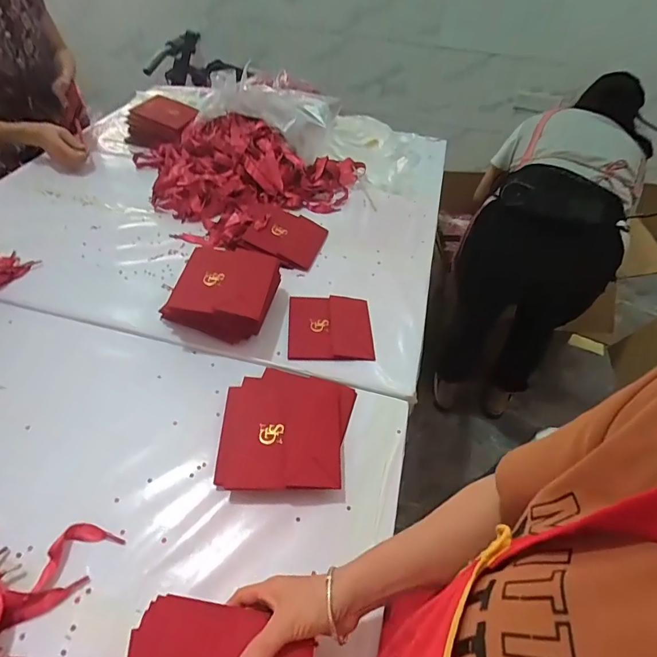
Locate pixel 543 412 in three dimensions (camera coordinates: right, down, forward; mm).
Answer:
(860, 336, 1696)

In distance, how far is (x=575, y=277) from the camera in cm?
124.6

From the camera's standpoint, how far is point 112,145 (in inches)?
44.04

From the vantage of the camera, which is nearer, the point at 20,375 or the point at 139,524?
the point at 139,524

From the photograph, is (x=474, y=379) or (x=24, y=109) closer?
(x=24, y=109)

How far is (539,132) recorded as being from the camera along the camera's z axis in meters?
1.130

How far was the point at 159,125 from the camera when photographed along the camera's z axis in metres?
1.079

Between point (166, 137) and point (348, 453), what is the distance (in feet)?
3.136

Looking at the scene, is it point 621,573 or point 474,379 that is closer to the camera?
point 621,573

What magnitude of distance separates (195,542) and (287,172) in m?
0.783

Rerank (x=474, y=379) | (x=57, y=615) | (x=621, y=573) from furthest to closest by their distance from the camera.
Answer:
(x=474, y=379) → (x=57, y=615) → (x=621, y=573)

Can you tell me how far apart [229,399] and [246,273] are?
20.0 centimetres

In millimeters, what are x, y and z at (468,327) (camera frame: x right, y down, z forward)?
(483, -5, 1458)

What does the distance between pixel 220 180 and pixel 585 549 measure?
0.938 meters

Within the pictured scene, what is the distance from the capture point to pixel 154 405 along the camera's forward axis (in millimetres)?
606

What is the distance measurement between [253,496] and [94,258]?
1.865 feet

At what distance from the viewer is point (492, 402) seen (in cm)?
166.2

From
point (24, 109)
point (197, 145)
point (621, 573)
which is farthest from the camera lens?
point (24, 109)

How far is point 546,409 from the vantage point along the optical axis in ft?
5.540

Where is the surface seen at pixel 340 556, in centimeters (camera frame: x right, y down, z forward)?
(1.4, 26.4, 48.9)

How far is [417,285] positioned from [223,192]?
47.4 cm

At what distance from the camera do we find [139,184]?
102.9 centimetres

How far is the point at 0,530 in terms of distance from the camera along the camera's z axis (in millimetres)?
478
